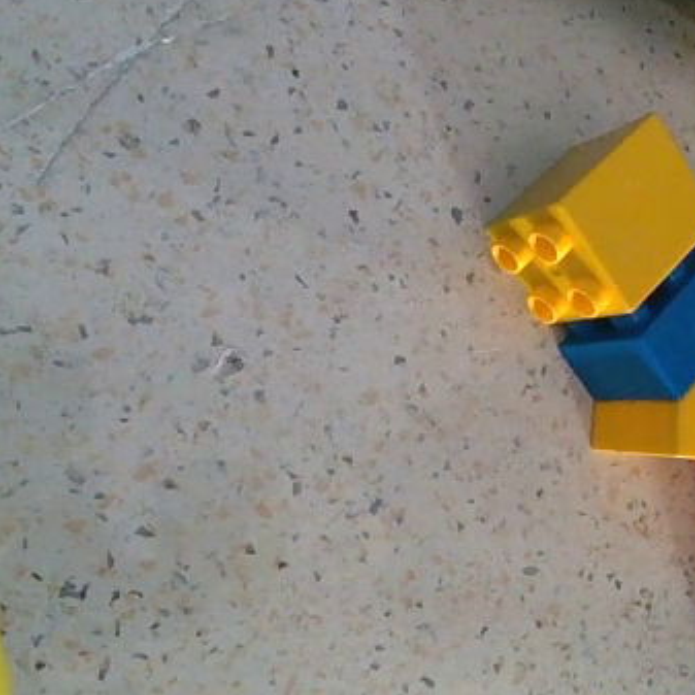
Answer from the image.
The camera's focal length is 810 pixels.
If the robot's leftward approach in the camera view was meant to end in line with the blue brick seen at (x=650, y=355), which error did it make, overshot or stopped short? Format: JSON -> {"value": "overshot"}
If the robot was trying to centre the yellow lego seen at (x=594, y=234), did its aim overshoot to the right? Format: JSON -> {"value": "no"}
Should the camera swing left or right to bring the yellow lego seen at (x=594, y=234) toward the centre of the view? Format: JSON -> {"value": "right"}
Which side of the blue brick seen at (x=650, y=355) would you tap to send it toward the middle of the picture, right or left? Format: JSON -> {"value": "right"}
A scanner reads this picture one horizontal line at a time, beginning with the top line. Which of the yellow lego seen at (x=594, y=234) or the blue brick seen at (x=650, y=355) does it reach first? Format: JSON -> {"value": "the yellow lego"}
